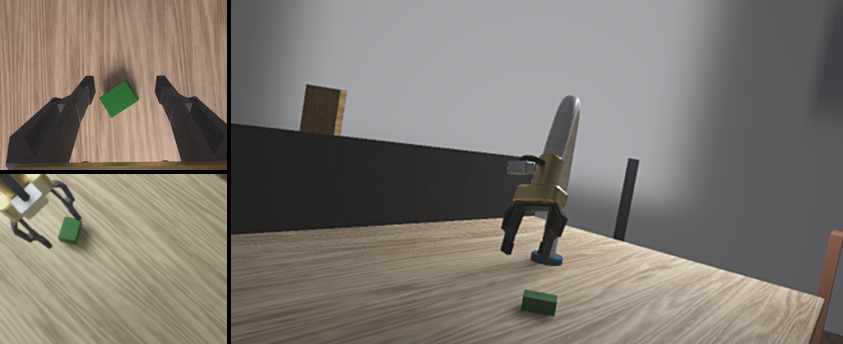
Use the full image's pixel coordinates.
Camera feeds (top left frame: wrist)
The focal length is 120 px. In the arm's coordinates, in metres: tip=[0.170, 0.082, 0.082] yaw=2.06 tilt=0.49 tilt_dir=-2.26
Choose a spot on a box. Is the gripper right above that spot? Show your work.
Box: pixel (119, 98)
Going straight down, the gripper lands at: (134, 80)
Error right in the image ≈ -0.028 m
Error up in the image ≈ -0.036 m
Image right, in the arm's axes = (cos(yaw), sin(yaw)) = (cos(2.06), sin(2.06)) = (-0.470, 0.883)
Image up, in the arm's axes = (-sin(yaw), cos(yaw)) = (-0.883, -0.470)
Move = error right × image right + error up × image up = -0.028 × (-0.470, 0.883) + (-0.036) × (-0.883, -0.470) = (0.045, -0.008) m
New position = tip + move = (0.170, 0.082) + (0.045, -0.008) = (0.215, 0.074) m
Length of the move = √(0.045² + (-0.008)²) = 0.046 m
Lined up (within 0.02 m)? 0.046 ≥ 0.02, so no
